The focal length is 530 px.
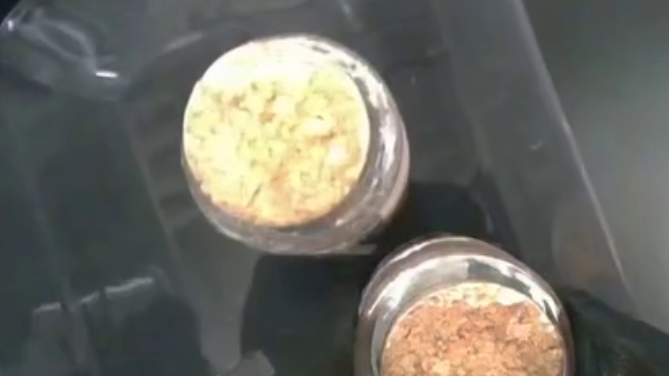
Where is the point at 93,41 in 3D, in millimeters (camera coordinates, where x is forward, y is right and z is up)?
(163, -68, 41)

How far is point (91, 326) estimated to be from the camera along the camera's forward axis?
0.524 ft

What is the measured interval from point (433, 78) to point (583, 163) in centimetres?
4.8

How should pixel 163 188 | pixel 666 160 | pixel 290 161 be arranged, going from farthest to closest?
pixel 163 188 > pixel 666 160 > pixel 290 161

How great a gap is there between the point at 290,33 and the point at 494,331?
107 mm

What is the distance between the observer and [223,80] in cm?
8.4

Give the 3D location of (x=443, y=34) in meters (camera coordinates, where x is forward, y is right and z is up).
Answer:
(0.146, 0.031, 0.043)

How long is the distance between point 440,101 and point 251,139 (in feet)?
0.26

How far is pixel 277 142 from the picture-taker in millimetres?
80

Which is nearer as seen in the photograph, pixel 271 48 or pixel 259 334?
pixel 271 48

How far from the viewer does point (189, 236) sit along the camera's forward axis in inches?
6.14

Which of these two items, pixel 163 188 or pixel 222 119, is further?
pixel 163 188

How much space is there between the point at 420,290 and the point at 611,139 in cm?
8.9

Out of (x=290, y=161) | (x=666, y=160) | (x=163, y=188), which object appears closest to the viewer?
(x=290, y=161)

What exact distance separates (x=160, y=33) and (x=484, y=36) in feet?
0.30

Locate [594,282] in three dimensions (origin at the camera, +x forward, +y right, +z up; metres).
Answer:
(0.135, 0.071, -0.026)

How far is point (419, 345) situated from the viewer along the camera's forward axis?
0.258 ft

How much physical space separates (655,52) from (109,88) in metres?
0.15

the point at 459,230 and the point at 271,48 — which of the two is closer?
the point at 271,48

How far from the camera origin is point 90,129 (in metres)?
0.16

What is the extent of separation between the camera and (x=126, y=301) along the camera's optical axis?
0.16 m

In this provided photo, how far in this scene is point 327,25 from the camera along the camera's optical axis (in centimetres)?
15.3

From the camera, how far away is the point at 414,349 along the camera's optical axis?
79 millimetres
